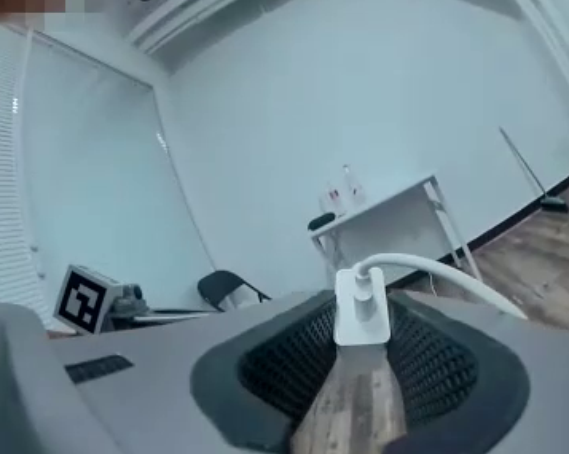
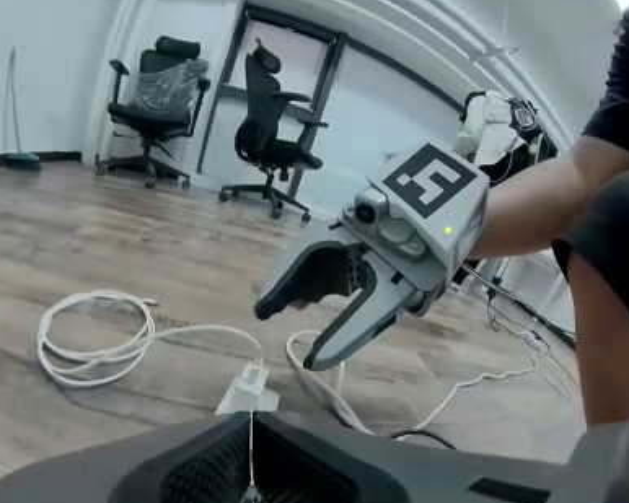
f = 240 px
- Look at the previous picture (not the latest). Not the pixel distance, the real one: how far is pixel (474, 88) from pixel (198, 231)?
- Approximately 2.52 m
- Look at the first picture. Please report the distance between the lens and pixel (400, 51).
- Approximately 1.43 m
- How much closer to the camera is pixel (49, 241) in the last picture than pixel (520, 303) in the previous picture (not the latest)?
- 0.46 m
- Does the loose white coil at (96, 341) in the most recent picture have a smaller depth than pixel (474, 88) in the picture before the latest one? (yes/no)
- Yes
